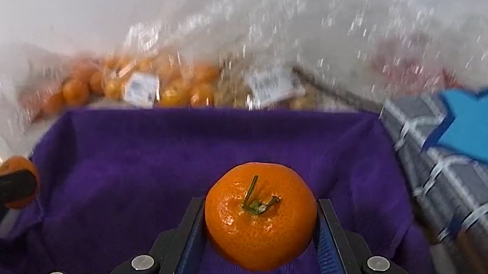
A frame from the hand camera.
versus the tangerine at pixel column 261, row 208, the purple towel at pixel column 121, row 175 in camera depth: farther
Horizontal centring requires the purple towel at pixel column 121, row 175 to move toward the right.
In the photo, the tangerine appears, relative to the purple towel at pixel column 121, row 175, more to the right.
